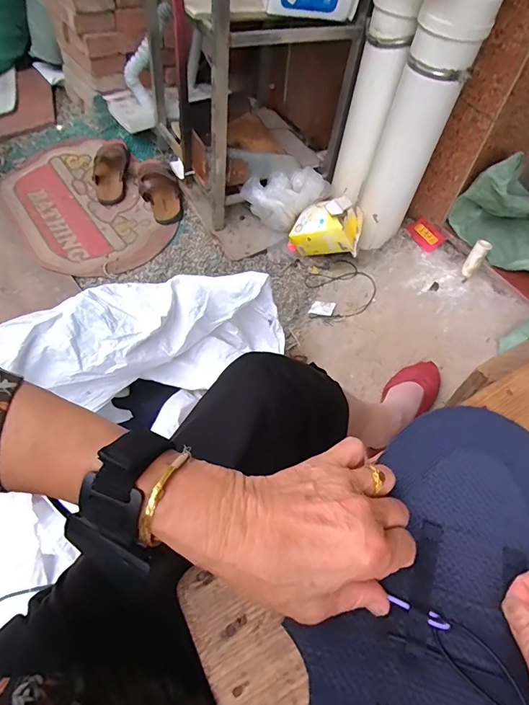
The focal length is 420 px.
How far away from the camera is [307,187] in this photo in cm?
99.3

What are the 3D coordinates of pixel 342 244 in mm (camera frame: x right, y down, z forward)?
(178, -247, 956)

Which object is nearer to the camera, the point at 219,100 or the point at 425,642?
the point at 425,642

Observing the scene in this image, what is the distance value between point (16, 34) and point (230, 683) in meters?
1.871

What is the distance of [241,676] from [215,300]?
0.528 meters

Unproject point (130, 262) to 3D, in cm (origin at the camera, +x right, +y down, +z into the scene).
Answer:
(-32.7, -22.0, 102.6)

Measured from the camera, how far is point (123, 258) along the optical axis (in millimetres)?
1028

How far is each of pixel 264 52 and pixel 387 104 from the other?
1.898 ft

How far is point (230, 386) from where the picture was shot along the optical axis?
398 mm

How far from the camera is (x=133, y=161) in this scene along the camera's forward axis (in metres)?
1.184

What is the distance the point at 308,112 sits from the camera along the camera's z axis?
1235mm

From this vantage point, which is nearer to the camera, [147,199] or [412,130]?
[412,130]

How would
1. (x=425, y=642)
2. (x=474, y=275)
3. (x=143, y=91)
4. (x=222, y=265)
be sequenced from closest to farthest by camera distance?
1. (x=425, y=642)
2. (x=474, y=275)
3. (x=222, y=265)
4. (x=143, y=91)

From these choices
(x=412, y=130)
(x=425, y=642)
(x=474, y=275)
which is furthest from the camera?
(x=474, y=275)

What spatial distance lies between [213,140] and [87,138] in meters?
0.612

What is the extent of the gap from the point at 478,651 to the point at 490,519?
8.2 cm

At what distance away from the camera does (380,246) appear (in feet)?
3.334

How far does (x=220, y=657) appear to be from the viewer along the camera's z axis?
0.267m

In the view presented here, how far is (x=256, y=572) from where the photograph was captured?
222mm

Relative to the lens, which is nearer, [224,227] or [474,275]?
[474,275]

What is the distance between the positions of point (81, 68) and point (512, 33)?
1.131 m

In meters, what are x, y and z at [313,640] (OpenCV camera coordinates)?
(0.031, 0.182, 0.265)

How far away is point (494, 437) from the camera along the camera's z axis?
0.324 metres
